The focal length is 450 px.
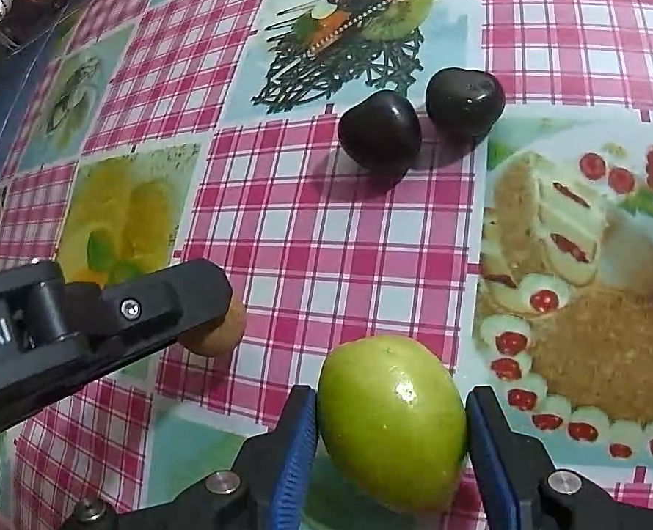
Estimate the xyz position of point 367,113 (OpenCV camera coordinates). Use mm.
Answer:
(12, -50, 141)

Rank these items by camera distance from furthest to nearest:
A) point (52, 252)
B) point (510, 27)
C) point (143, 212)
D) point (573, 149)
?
point (52, 252) > point (143, 212) > point (510, 27) > point (573, 149)

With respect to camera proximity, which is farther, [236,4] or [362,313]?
[236,4]

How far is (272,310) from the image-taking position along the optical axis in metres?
0.161

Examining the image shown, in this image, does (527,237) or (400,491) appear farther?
(527,237)

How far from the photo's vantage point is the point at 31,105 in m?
0.344

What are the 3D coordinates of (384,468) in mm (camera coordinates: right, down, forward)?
(13, 48, 99)

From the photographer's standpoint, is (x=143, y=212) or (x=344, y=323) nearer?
(x=344, y=323)

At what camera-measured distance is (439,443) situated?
0.098m

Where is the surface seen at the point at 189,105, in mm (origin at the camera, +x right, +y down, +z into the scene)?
(-73, -83, 218)

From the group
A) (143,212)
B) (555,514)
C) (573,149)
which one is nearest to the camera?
(555,514)

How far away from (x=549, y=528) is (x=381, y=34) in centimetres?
18.6

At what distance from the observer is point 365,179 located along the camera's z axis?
160 mm

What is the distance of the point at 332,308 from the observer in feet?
0.496

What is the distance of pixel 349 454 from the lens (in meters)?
0.103

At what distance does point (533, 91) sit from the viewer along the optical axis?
0.139 meters

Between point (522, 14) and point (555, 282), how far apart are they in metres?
0.112

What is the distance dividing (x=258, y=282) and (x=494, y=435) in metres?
0.105

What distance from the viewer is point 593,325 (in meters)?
0.113

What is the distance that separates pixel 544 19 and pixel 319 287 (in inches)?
5.42

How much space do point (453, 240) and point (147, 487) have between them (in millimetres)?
159

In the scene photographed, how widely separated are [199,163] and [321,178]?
69 mm

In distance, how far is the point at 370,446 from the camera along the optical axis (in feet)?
0.328
